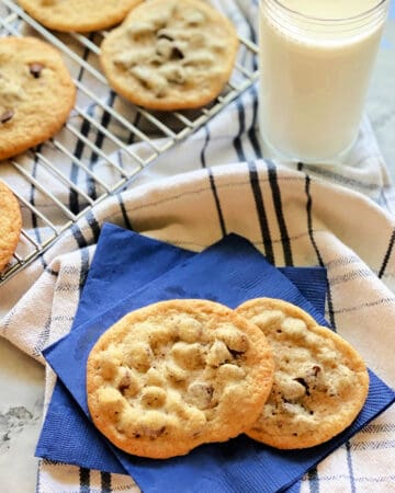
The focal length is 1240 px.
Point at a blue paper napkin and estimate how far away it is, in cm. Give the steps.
Position in the image: (104, 291)
Edges: (36, 454), (190, 252)
Span in the image = sqrt((190 - 36)^2 + (454 - 252)^2) = 254 px
Actual span: about 12.5 cm
Distance = focal length * actual span / span in the image = 1240 * 12.5 / 254 = 61.0 cm
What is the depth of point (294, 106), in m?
0.644
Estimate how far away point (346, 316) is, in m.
0.614
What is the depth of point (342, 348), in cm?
58.2
